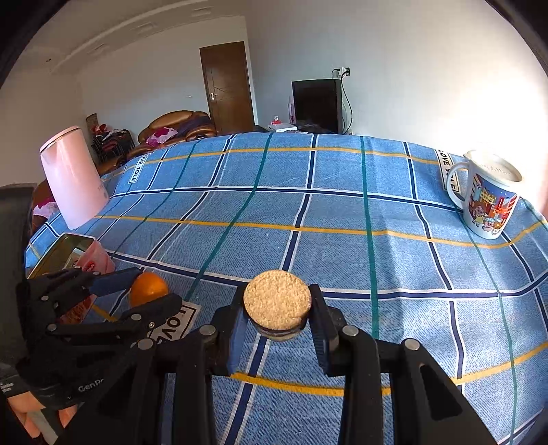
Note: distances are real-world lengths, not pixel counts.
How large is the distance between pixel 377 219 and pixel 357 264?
0.077 meters

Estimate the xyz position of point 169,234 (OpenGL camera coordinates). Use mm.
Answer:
(-136, 1, -243)

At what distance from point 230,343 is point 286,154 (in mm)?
297

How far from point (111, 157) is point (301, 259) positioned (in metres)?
4.039

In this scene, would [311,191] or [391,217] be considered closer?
[391,217]

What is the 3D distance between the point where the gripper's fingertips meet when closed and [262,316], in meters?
0.037

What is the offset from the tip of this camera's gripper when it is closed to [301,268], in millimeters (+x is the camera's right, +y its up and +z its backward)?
(21, 8, -56)

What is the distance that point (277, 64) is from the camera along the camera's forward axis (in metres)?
2.144

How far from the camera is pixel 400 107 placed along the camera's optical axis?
2.950 feet

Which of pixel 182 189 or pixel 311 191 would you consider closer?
pixel 311 191

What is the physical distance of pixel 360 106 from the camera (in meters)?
1.213

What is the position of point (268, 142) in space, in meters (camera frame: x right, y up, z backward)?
(-0.013, 0.157, -0.328)

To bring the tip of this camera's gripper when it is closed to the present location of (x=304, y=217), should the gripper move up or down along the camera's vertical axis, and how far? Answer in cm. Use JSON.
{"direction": "up", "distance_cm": 5.8}

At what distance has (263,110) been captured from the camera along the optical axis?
332.4cm

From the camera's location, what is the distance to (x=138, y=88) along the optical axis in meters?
2.582

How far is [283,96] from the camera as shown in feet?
7.709

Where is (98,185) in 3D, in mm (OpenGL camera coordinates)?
(-407, 115, -344)

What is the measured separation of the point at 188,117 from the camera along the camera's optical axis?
3.002 meters

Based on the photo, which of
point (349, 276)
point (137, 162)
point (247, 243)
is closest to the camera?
point (349, 276)

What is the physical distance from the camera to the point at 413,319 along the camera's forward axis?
0.413 ft

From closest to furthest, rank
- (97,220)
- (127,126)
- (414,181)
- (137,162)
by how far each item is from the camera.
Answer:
1. (414,181)
2. (97,220)
3. (137,162)
4. (127,126)

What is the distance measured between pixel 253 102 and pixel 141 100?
2276 mm

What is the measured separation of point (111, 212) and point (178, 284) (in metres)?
0.292

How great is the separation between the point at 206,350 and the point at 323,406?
8.5 centimetres

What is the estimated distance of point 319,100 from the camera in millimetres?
1373

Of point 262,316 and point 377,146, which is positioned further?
point 377,146

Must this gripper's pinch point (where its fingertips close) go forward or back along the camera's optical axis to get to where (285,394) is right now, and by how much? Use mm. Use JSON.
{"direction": "back", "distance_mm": 25}
